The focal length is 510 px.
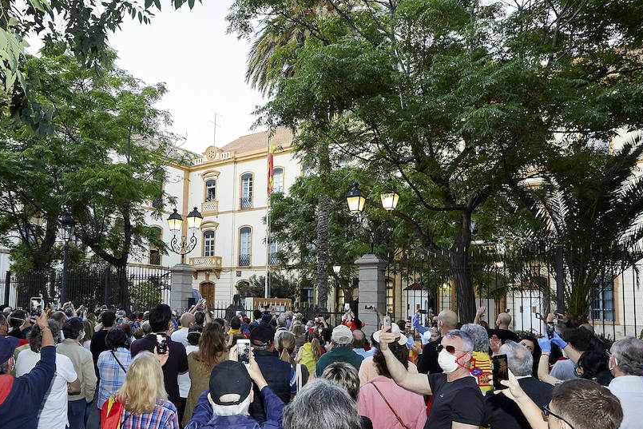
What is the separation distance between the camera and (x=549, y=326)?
9.80 meters

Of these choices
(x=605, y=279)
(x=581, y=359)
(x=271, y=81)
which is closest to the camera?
(x=581, y=359)

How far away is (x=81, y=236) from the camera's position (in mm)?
17860

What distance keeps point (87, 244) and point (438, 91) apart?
44.8 ft

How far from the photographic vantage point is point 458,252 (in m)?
12.2

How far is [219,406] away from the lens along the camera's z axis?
2752 mm

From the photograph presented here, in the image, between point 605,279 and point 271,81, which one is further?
point 271,81

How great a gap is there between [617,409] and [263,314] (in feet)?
27.7

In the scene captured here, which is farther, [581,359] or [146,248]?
[146,248]

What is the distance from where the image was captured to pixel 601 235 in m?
11.2

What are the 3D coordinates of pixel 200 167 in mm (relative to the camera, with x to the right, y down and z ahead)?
(-9635, -3647, 39764)

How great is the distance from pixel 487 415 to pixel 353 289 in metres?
20.6

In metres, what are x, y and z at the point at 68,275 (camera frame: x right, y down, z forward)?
(-7.84, 1.87, 14.91)

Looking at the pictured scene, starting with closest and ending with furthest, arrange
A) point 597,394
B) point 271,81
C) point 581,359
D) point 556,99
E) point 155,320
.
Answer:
point 597,394 < point 581,359 < point 155,320 < point 556,99 < point 271,81

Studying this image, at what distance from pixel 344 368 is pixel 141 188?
624 inches

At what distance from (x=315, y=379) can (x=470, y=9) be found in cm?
1261

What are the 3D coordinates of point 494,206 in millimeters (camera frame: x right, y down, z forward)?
(4546, -157, 14494)

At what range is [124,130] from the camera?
18601mm

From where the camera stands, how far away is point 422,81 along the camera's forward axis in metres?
12.1

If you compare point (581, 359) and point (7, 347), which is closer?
point (7, 347)

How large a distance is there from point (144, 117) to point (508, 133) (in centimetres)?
1374

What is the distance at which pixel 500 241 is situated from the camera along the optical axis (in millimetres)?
14006

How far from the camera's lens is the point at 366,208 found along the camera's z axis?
17.3m
